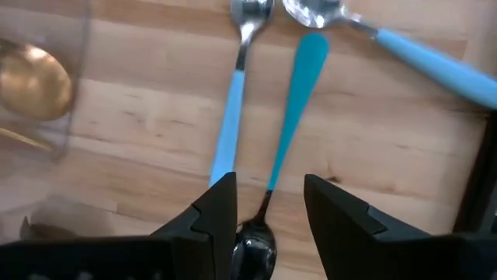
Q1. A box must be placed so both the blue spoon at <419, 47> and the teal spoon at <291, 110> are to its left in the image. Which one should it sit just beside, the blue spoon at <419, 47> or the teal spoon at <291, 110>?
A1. the blue spoon

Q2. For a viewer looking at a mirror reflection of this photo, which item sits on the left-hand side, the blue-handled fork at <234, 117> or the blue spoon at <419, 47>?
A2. the blue spoon

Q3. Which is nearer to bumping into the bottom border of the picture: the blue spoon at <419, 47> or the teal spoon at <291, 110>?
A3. the teal spoon

